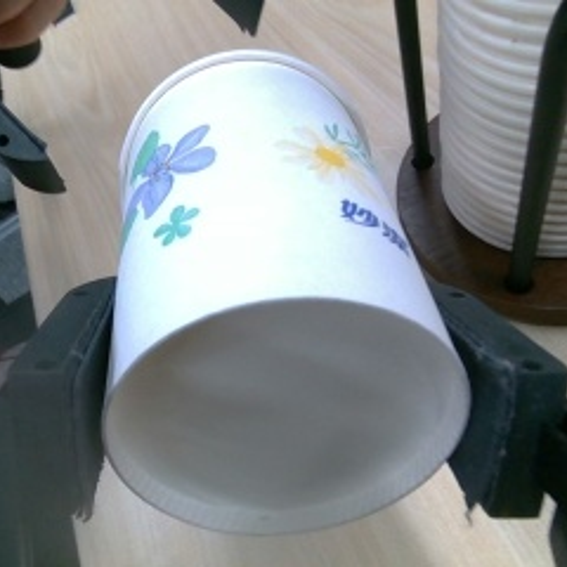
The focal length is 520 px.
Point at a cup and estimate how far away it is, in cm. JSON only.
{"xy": [272, 320], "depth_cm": 5.7}
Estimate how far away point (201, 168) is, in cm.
7.8
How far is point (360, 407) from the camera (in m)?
0.067
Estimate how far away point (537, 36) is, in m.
0.109
